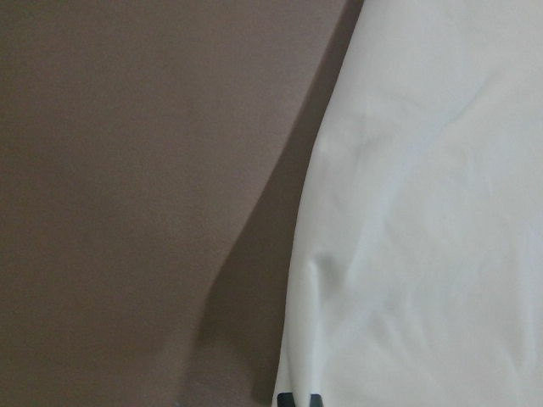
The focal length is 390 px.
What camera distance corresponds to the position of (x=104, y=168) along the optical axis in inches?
5.90

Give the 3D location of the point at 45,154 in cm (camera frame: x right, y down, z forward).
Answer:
(-8.2, -1.8, 14.2)

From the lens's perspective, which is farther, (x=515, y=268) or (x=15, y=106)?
(x=515, y=268)

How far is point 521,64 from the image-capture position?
24.7 cm

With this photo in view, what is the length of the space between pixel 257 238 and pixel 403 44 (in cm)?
12.9

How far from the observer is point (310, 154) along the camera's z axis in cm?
18.5

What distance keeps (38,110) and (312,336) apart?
0.138 m

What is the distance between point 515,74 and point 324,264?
182 mm

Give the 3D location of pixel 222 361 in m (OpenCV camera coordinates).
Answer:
(-0.020, 0.064, 0.161)

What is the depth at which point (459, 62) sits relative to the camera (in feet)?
0.730

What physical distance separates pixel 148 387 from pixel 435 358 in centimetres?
14.0

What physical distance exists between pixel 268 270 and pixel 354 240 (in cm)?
4.1

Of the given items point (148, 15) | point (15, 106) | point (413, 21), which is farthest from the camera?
point (413, 21)

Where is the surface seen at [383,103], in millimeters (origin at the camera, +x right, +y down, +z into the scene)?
(56, -51, 198)

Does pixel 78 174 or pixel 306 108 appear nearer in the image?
pixel 78 174

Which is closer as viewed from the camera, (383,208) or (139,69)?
(139,69)

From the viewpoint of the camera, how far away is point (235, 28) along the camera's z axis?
6.92 inches

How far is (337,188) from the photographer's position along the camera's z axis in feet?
0.595

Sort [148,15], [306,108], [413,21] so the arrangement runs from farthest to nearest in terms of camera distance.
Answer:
1. [413,21]
2. [306,108]
3. [148,15]

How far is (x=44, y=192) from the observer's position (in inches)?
5.56

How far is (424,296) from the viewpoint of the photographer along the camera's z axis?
0.200 m

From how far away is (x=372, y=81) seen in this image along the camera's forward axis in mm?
198

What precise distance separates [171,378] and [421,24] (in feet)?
0.697
